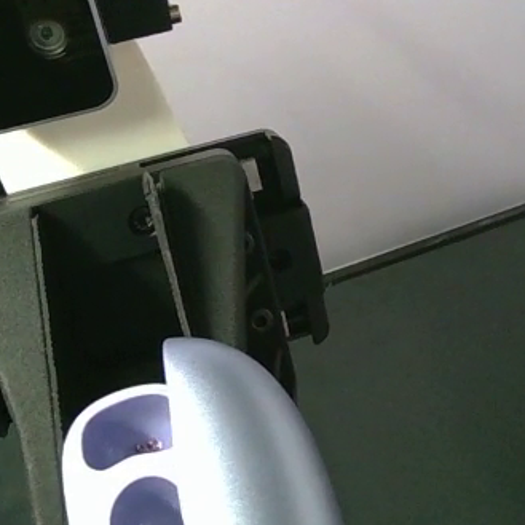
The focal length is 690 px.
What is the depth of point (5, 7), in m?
0.14
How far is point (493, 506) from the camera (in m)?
0.50
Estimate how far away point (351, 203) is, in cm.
77.5
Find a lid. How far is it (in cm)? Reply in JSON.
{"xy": [256, 493], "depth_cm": 9.5}
